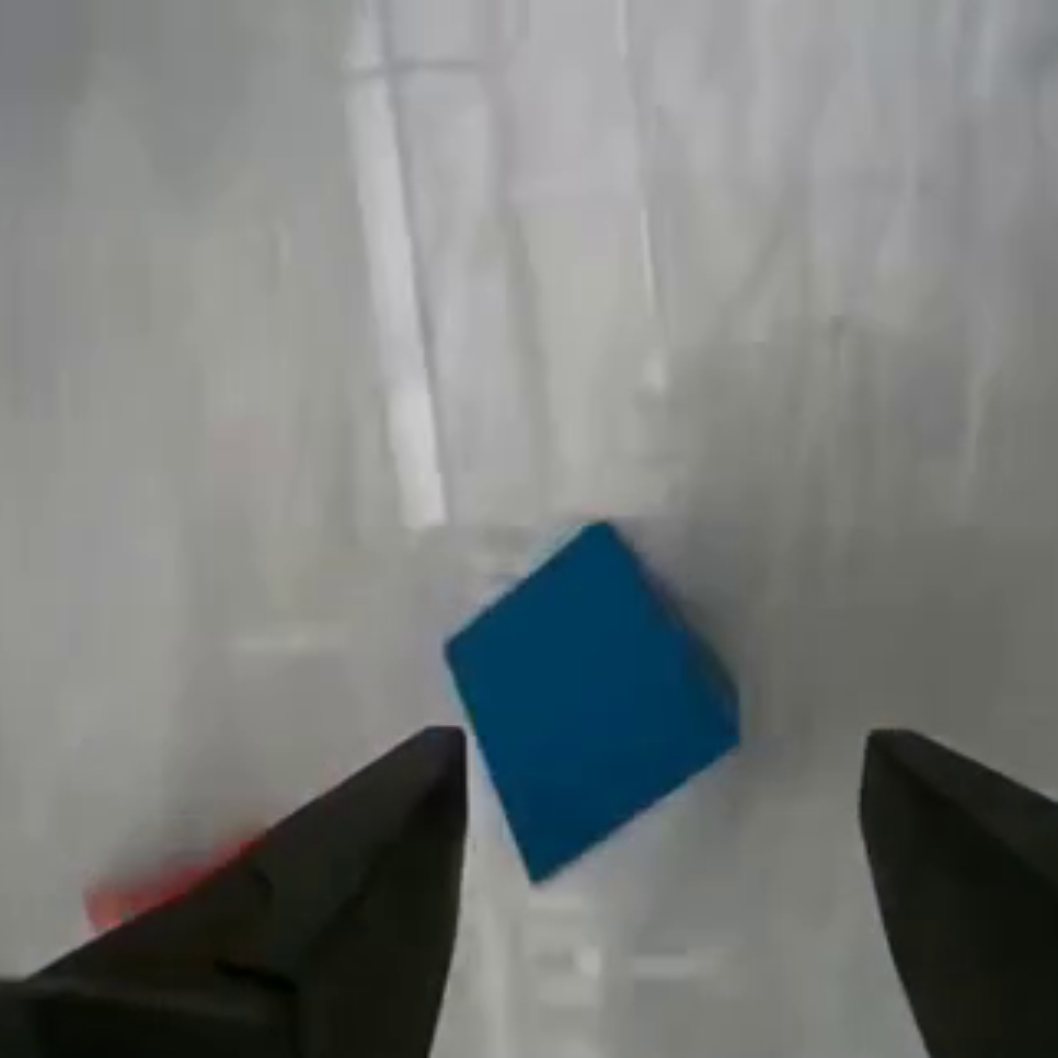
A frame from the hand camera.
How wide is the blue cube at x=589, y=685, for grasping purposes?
0.031m
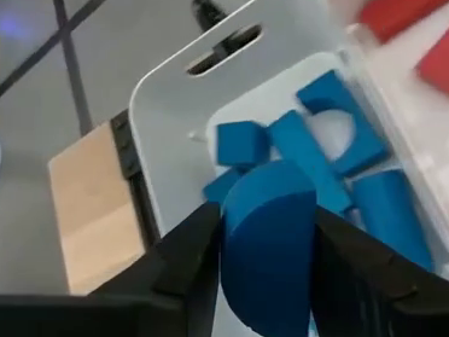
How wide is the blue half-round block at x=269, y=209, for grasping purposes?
0.021m
